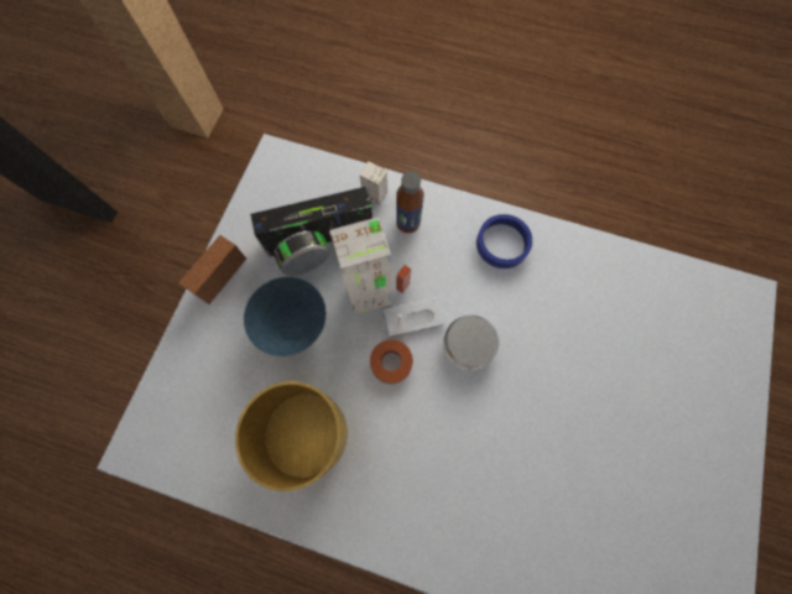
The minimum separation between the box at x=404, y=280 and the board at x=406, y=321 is 2 cm.
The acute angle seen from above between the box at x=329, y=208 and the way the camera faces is 74°.
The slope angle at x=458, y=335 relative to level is 0°.
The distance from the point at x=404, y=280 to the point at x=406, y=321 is 8 cm.
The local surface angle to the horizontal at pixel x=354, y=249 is 0°.
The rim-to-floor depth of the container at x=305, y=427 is 11 cm.
